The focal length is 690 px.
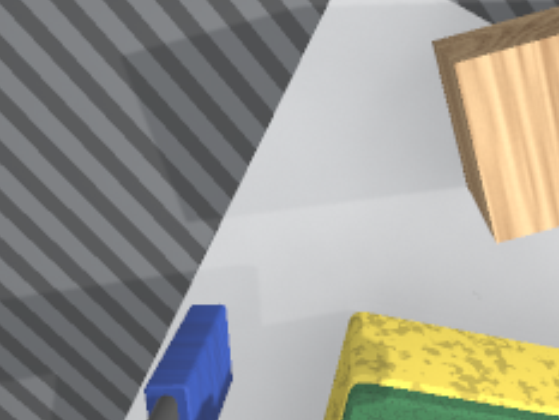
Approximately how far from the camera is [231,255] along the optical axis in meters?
0.182

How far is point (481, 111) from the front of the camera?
0.126 metres

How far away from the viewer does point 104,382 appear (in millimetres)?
199

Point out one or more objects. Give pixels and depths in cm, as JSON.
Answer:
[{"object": "cube", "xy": [557, 116], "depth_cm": 12.4}]

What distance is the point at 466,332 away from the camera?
0.593 ft
